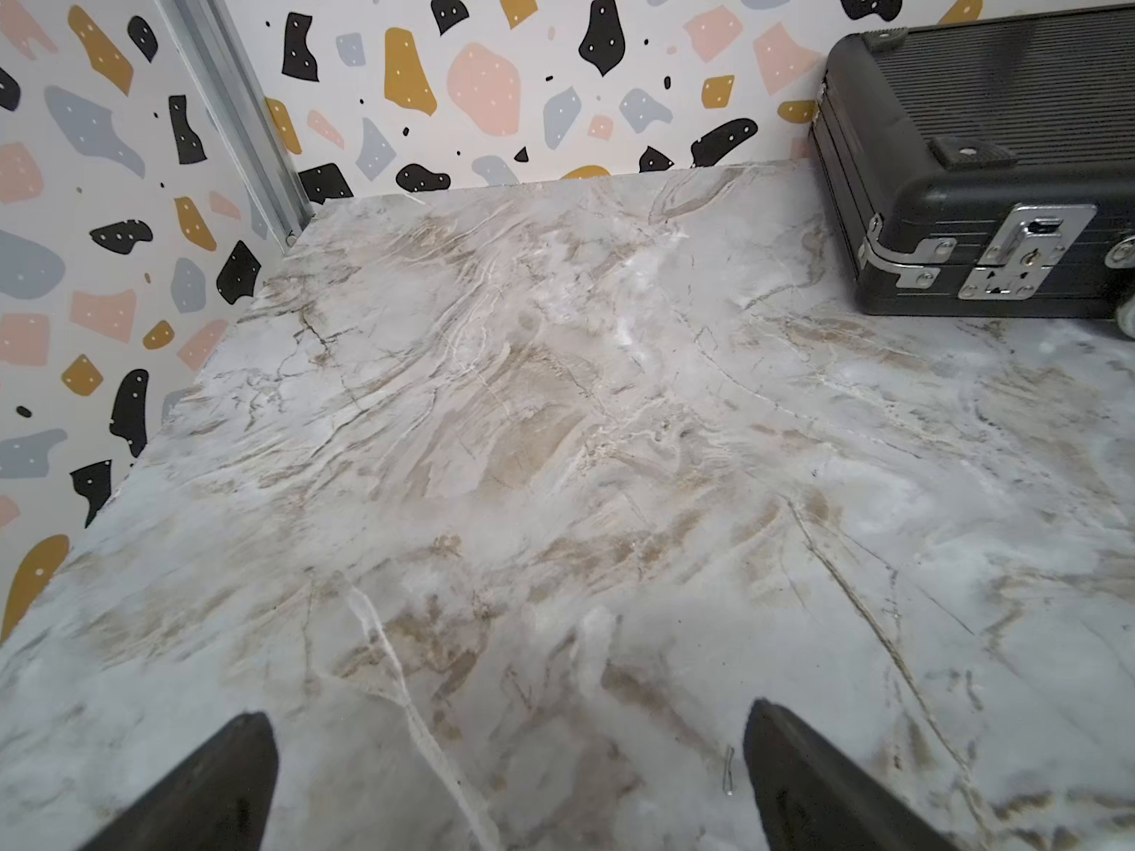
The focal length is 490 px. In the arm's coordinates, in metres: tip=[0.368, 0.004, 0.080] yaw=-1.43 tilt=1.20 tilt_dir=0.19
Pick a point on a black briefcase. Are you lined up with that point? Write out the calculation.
Black briefcase: pixel (1017, 144)
Where the gripper would land, going straight down: (545, 799)
Error right in the picture ≈ 0.221 m
Error up in the picture ≈ 0.207 m
Picture right, in the arm's axes = (cos(yaw), sin(yaw)) = (cos(-1.43), sin(-1.43)) = (0.140, -0.990)
Picture up, in the arm's axes = (-sin(yaw), cos(yaw)) = (0.990, 0.140)
Move = error right × picture right + error up × picture up = 0.221 × (0.140, -0.990) + 0.207 × (0.990, 0.140) = (0.236, -0.190) m
New position = tip + move = (0.368, 0.004) + (0.236, -0.190) = (0.604, -0.186) m
Distance to move = √(0.236² + (-0.190)²) = 0.303 m
Lined up (within 0.02 m)? 0.303 ≥ 0.02, so no
